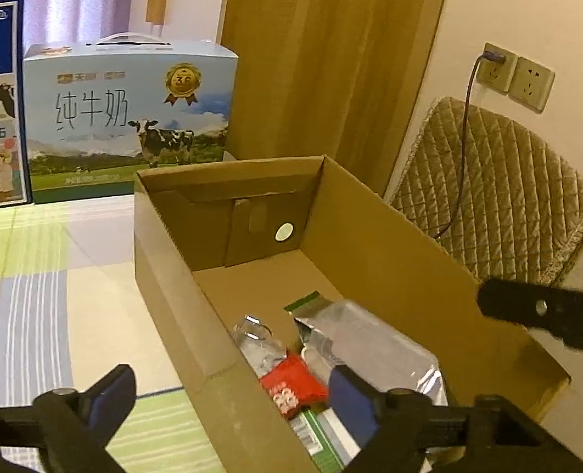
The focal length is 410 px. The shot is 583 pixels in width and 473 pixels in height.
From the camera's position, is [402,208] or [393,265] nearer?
[393,265]

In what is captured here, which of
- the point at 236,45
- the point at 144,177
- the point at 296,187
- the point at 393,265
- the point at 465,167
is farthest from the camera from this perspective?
the point at 465,167

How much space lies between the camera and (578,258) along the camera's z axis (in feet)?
2.046

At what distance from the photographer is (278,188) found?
1.407ft

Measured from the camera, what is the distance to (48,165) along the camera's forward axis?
452 mm

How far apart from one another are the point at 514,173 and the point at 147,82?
2.053 feet

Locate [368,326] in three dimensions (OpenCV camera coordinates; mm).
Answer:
(62, 71, 318)

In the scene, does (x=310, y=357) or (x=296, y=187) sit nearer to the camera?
(x=310, y=357)

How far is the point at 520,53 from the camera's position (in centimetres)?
66.2

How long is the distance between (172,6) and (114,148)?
504 millimetres

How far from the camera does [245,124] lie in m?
0.725

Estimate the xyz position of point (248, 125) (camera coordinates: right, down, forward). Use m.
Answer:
(-0.075, -0.204, 0.731)

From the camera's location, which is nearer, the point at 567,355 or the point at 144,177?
the point at 144,177

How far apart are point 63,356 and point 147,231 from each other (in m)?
0.136

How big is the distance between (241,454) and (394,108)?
842mm

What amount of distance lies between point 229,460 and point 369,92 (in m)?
0.772

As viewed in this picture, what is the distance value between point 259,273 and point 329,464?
0.859ft

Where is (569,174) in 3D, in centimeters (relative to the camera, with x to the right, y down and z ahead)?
(47.8, -11.5, 57.8)

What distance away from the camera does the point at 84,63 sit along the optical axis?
407mm

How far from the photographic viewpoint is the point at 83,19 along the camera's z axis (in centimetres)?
107.7

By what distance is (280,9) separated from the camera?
625 millimetres

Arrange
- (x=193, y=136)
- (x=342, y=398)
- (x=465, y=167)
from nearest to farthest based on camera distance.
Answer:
1. (x=342, y=398)
2. (x=193, y=136)
3. (x=465, y=167)

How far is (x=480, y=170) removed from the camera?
0.733m
